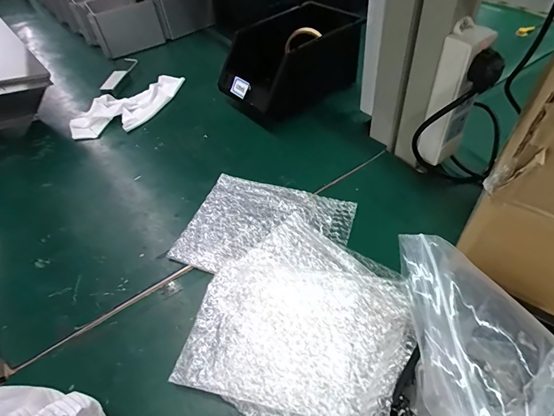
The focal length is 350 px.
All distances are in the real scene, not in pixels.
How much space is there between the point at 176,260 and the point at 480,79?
408mm

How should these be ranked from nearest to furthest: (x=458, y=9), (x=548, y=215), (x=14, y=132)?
(x=548, y=215) → (x=458, y=9) → (x=14, y=132)

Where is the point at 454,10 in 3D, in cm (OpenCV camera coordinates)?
(19.0, -21.0, 37.5)

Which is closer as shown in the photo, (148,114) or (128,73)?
(148,114)

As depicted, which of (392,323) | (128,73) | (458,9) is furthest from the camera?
(128,73)

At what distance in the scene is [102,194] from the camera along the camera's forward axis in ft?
1.80

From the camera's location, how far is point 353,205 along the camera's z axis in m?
0.48

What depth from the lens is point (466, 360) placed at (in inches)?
8.69

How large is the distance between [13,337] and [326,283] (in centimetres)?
36.3

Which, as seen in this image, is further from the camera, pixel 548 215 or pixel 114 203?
pixel 114 203

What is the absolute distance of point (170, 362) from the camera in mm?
372

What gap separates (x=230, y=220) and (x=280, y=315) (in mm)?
166

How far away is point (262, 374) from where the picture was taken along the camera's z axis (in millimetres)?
340

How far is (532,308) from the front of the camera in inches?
12.12

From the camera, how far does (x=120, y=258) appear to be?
46.6 centimetres

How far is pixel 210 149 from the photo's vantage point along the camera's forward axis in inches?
24.72

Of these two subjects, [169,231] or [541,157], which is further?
[169,231]

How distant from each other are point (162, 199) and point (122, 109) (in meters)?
0.26

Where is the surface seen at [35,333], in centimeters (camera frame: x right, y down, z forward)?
(-27.9, 14.5, 40.4)

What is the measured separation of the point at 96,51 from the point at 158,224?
674 millimetres

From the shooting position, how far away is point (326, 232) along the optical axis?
0.47m

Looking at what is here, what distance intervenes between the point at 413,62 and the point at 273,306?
34.7 cm

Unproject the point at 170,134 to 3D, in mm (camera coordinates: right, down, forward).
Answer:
(-199, -136, 653)
